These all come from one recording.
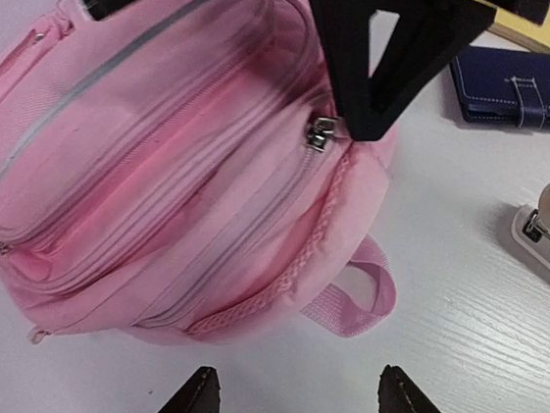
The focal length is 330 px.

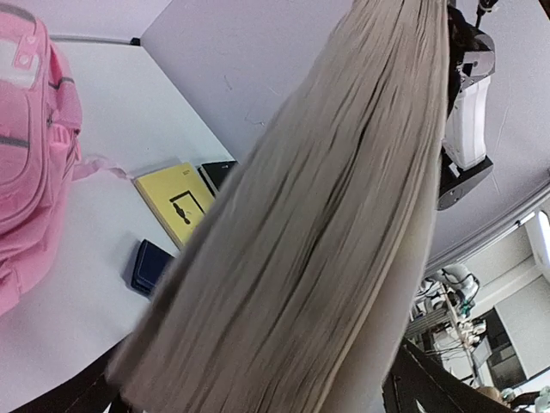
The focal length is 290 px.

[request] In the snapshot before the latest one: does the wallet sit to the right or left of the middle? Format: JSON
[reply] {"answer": "right"}
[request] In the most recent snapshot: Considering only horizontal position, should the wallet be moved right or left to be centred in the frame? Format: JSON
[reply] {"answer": "right"}
